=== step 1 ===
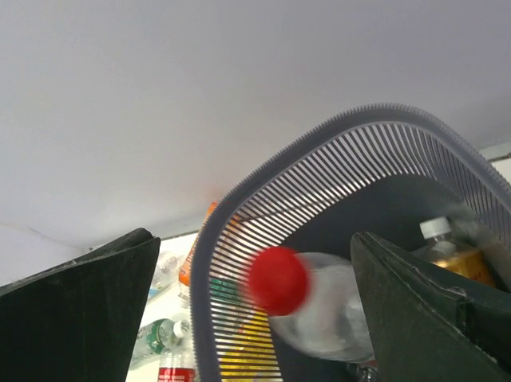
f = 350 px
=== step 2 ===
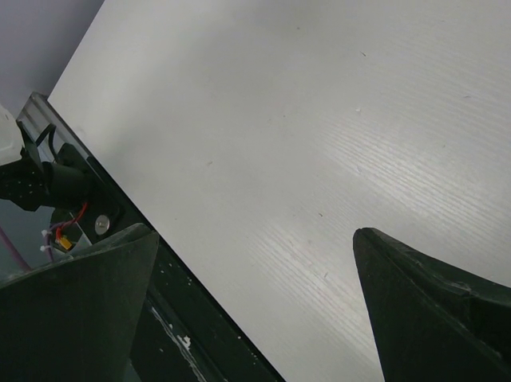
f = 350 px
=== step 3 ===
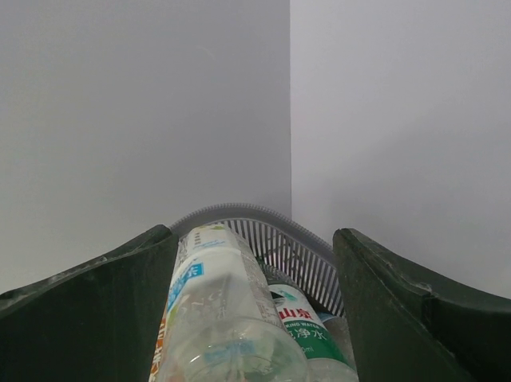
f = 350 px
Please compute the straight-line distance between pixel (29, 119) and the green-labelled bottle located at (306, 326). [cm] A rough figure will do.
27
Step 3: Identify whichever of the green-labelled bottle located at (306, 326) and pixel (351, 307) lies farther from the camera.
green-labelled bottle located at (306, 326)
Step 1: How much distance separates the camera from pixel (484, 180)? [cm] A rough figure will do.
21
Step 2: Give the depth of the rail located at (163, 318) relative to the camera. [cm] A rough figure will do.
41
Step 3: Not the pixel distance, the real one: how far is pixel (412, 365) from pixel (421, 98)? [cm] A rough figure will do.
26
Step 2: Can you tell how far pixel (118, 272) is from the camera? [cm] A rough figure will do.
11
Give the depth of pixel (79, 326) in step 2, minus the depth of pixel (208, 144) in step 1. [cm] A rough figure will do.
-46
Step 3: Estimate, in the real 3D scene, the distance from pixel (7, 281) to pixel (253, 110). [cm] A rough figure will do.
35
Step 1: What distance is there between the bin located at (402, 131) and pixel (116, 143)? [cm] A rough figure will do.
45
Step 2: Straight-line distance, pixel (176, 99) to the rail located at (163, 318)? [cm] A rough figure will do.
29
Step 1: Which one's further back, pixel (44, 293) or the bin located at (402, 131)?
bin located at (402, 131)
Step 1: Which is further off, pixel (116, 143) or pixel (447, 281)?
pixel (116, 143)
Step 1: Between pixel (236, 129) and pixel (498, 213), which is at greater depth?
pixel (236, 129)
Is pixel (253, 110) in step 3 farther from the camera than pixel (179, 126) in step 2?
No
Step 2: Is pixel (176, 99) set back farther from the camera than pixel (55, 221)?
No
